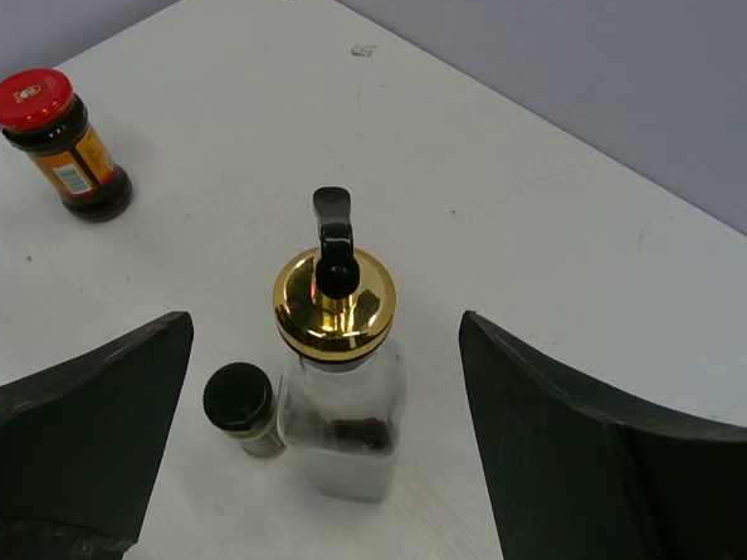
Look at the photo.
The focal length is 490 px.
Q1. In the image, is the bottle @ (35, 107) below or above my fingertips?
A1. above

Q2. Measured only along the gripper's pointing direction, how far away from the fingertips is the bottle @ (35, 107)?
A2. 257 millimeters

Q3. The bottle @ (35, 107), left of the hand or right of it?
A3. left

